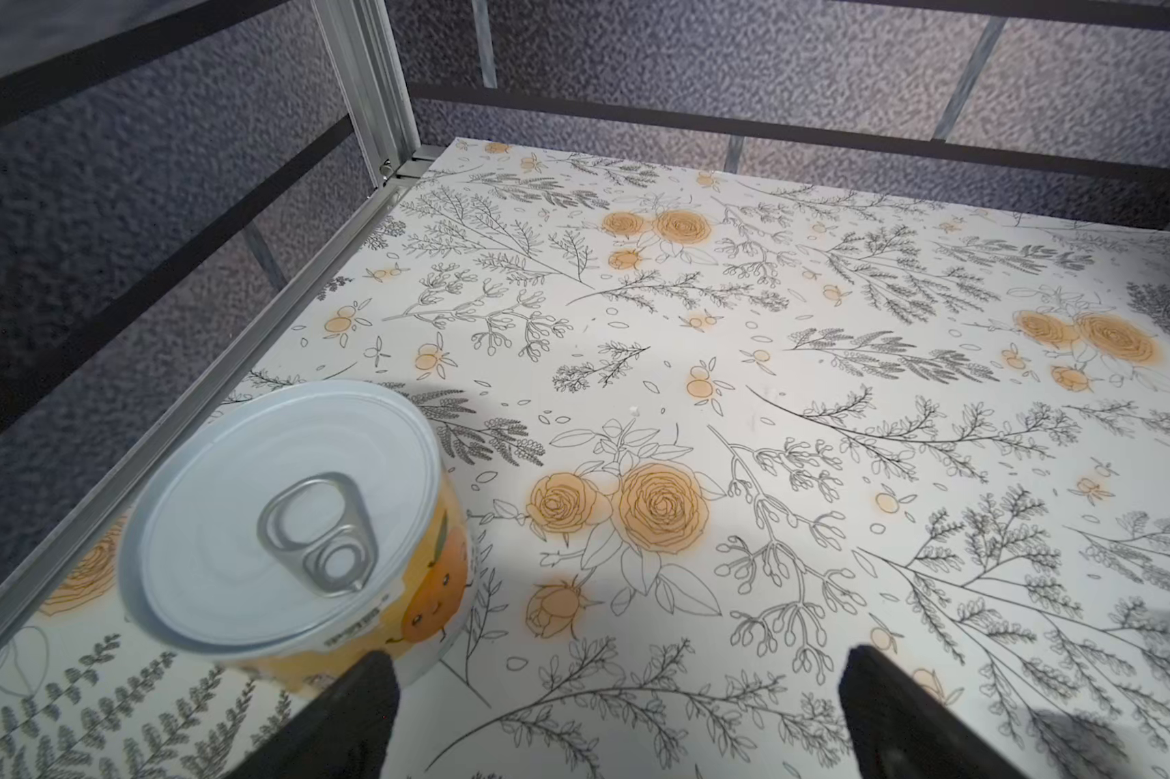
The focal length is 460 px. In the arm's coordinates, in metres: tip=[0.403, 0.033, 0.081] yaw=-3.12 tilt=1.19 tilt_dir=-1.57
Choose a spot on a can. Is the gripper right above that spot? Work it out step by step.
Can: pixel (295, 558)
Spot straight below the gripper: (607, 725)
Gap right in the image ≈ -0.078 m
Gap up in the image ≈ 0.024 m
Image right, in the arm's axes = (cos(yaw), sin(yaw)) = (cos(-3.12), sin(-3.12)) = (-1.000, -0.022)
Image up, in the arm's axes = (-sin(yaw), cos(yaw)) = (0.022, -1.000)
Move = gap right · image right + gap up · image up = -0.078 · (-1.000, -0.022) + 0.024 · (0.022, -1.000) = (0.079, -0.022) m
Goal = tip + move = (0.403, 0.033) + (0.079, -0.022) = (0.482, 0.011) m
Length of the move = √(0.079² + (-0.022)²) = 0.082 m
Lined up (within 0.02 m)? 0.082 ≥ 0.02, so no
